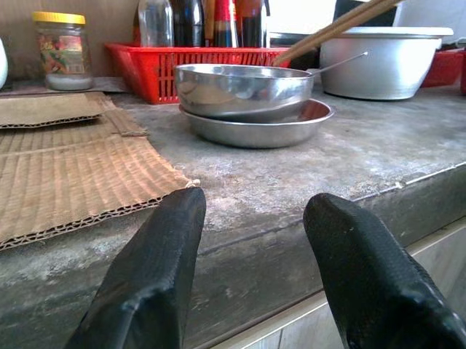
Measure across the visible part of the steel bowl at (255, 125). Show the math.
Physical size ≈ 12.9 cm
Edge pixels: (192, 128), (322, 122)
Size in pixels = sqrt((322 - 192)^2 + (128 - 122)^2) = 130 px
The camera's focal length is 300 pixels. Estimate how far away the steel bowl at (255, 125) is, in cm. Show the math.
Depth = focal length * physical size / size in pixels = 300 * 12.9 / 130 = 29.8 cm
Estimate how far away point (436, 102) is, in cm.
56.2
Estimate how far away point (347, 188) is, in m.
0.217
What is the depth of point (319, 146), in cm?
30.0
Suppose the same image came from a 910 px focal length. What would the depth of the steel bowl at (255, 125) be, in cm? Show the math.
Depth = focal length * physical size / size in pixels = 910 * 12.9 / 130 = 90.3 cm
